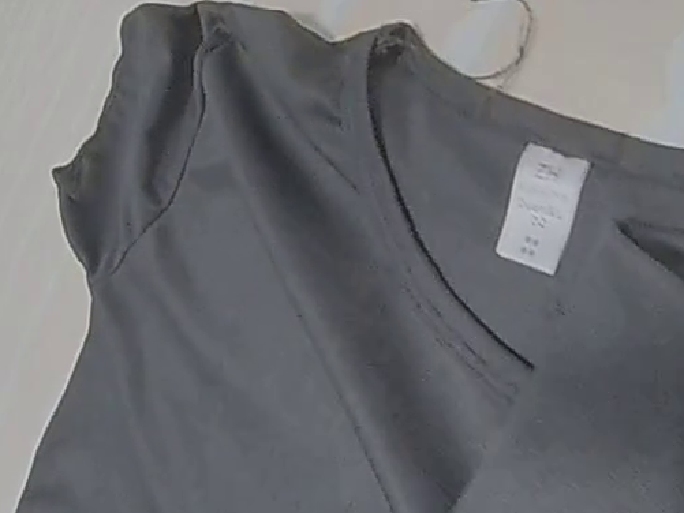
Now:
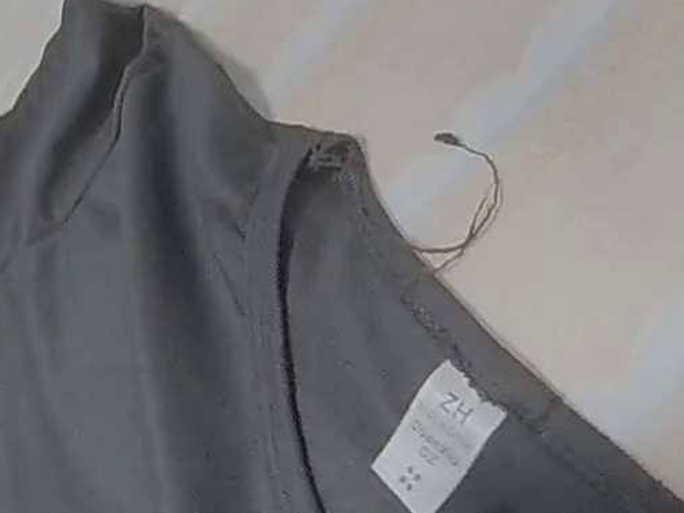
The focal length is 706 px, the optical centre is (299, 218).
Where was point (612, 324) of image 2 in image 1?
[646, 69]
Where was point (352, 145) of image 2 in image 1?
[406, 28]
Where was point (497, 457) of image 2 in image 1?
[594, 195]
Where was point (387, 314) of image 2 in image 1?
[471, 136]
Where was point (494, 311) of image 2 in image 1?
[554, 97]
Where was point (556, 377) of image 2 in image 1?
[616, 122]
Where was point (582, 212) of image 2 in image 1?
[599, 4]
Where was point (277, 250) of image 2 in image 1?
[371, 119]
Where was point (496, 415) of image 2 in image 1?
[581, 165]
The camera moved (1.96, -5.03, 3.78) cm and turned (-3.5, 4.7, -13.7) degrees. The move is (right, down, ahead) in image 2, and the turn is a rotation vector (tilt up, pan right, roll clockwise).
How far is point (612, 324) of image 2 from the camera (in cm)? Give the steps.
Same point in image 1: (646, 69)
Lens distortion: too large to triangulate
Estimated depth ≈ 13.9 cm
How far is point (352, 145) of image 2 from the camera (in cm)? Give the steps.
Same point in image 1: (406, 28)
Lens distortion: small
Corrected for the turn = (406, 28) rotated by (3.5, -4.7, 13.7) degrees = (396, 8)
Shift in y = 8 − 145 = -137 px
Pixels from centre = 8 − 218 = -210 px
Depth = (focal length × move down − pixels from centre × move ahead) / shift = (706 × (-5.03) − (-210) × 3.78) / (-137) = (-3551.18 − (-793.8)) / (-137) = -2757.38 / (-137) = 20.1 cm
